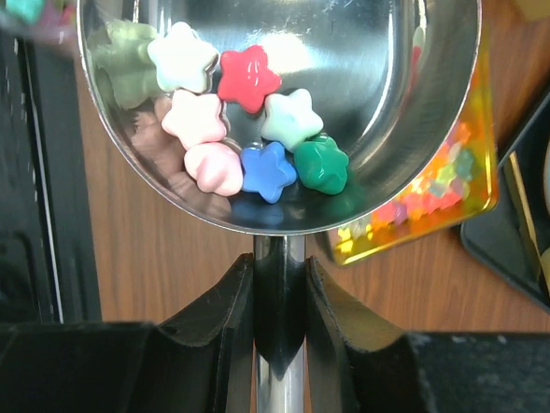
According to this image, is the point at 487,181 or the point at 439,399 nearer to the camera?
the point at 439,399

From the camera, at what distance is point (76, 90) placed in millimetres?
281

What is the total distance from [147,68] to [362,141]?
0.076m

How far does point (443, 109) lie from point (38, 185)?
0.297 metres

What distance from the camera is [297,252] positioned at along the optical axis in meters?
0.118

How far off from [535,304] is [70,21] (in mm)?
541

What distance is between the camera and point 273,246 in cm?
11.6

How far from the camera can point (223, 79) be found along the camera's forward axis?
122 mm

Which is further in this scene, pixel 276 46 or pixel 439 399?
pixel 276 46

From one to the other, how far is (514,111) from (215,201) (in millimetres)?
387

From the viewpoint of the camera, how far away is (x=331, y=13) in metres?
0.124

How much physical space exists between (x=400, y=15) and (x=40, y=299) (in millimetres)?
333

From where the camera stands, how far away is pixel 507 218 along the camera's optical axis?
1.340 feet

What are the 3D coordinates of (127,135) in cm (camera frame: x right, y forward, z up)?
(-4.4, 11.0, 2.1)

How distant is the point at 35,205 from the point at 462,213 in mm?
372

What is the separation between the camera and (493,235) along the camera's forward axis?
0.410 m

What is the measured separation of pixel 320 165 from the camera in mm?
119

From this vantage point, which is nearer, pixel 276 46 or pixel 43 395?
pixel 43 395

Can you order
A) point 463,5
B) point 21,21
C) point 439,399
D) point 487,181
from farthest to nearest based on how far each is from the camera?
point 487,181
point 21,21
point 463,5
point 439,399

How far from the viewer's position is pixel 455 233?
39.8 centimetres

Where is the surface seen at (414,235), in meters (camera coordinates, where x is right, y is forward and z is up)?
(0.132, 0.343, -0.028)

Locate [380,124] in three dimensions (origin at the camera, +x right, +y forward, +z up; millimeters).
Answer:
(37, 129, 29)

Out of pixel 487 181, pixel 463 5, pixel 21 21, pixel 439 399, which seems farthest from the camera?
pixel 487 181
